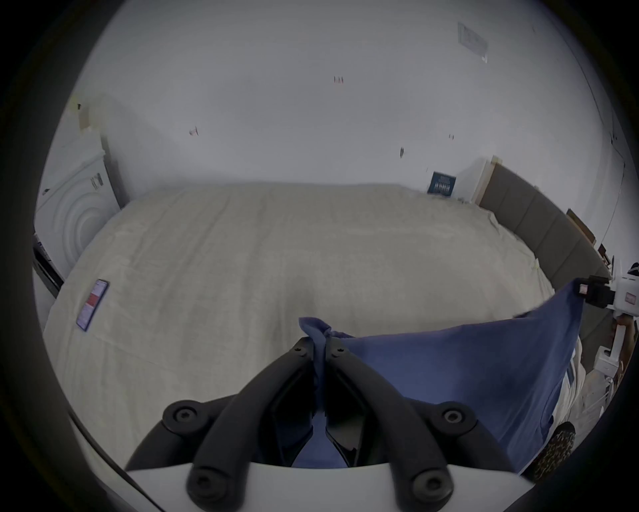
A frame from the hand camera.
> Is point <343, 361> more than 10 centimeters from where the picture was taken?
no
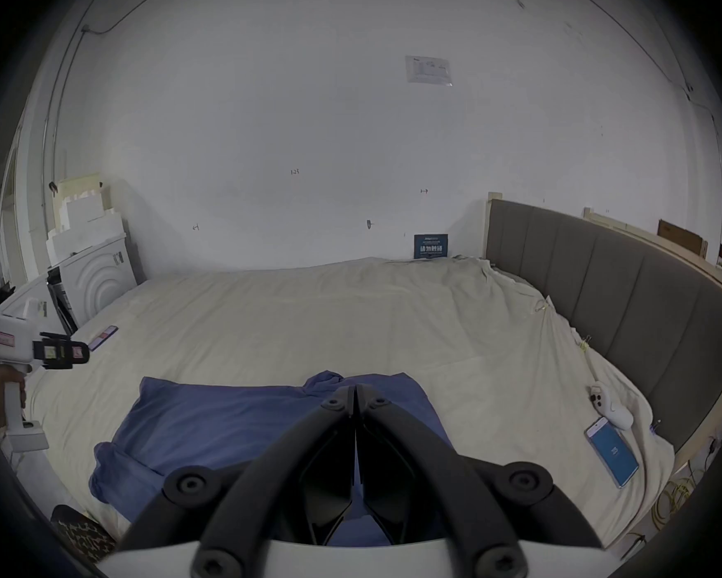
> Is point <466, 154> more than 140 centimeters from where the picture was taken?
no
